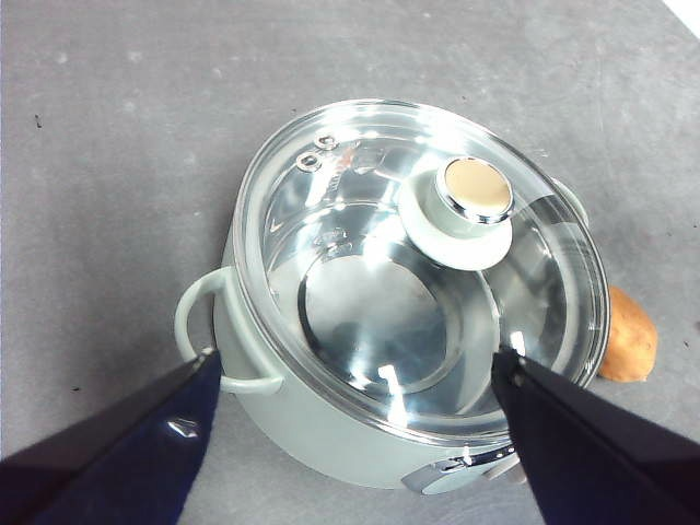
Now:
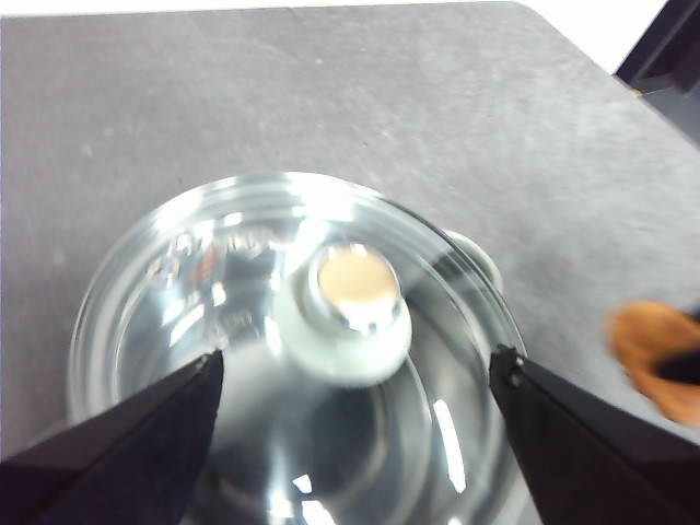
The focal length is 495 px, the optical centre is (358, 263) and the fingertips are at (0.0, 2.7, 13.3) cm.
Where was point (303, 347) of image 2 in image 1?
[420, 233]
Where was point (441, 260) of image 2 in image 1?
[537, 200]
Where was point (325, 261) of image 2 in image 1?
[453, 163]
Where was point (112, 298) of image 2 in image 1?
[267, 175]
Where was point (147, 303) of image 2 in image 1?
[292, 188]
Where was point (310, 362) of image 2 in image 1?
[424, 246]
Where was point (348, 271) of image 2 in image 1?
[470, 175]
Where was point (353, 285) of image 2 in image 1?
[472, 188]
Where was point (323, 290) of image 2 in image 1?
[447, 185]
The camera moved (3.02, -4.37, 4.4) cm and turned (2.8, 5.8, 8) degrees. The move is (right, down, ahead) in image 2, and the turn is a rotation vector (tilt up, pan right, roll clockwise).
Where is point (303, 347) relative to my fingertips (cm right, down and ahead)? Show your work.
In image 1: (420, 233)
Lens distortion: small
Without the rotation = (420, 233) rotated by (-2.8, -5.8, -8) degrees = (367, 253)
Disparity in y = 253 - 347 = -94 px
Pixels from centre = 253 - 263 = -10 px
Depth = (focal length · move down - pixels from centre · move ahead) / disparity = (495 · (-4.37) - (-10) · 4.4) / (-94) = (-2163.15 - (-44)) / (-94) = -2119.15 / (-94) = 22.5 cm
Right of the camera = (x - centre x) · depth / focal length = (303 - 358) · 22.5 / 495 = -2.5 cm
Down from the camera = (y - centre y) · depth / focal length = (347 - 263) · 22.5 / 495 = 3.8 cm
From the fingertips = (right, down, depth) - fingertips = (-2.5, 3.8, 22.5) - (0.0, 2.7, 13.3) = (-2.5, 1.1, 9.2) cm
Is that point where the fingertips would close? no
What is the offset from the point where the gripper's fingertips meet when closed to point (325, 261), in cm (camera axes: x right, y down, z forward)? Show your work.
In image 1: (453, 163)
Lens distortion: small
Without the rotation = (453, 163) rotated by (-2.8, -5.8, -8) degrees = (389, 181)
Disparity in y = 181 - 261 = -80 px
Pixels from centre = 181 - 263 = -82 px
Depth = (focal length · move down - pixels from centre · move ahead) / disparity = (495 · (-4.37) - (-82) · 4.4) / (-80) = (-2163.15 - (-360.8)) / (-80) = -1802.35 / (-80) = 22.5 cm
Right of the camera = (x - centre x) · depth / focal length = (325 - 358) · 22.5 / 495 = -1.5 cm
Down from the camera = (y - centre y) · depth / focal length = (261 - 263) · 22.5 / 495 = -0.1 cm
From the fingertips = (right, down, depth) - fingertips = (-1.5, -0.1, 22.5) - (0.0, 2.7, 13.3) = (-1.5, -2.8, 9.2) cm
Is that point where the fingertips would close? no
